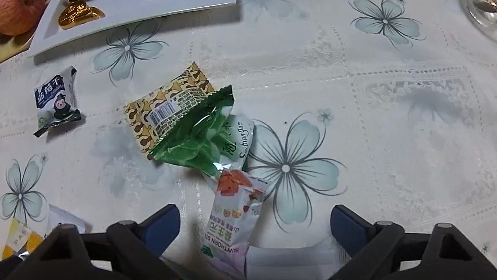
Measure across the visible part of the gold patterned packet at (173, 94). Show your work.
Actual size ≈ 7.0 cm
Endpoints: (133, 132), (201, 70)
Size in the image = sqrt((201 - 133)^2 + (132 - 70)^2) = 92 px
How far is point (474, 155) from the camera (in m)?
0.19
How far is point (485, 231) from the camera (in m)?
0.16
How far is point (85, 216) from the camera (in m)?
0.18
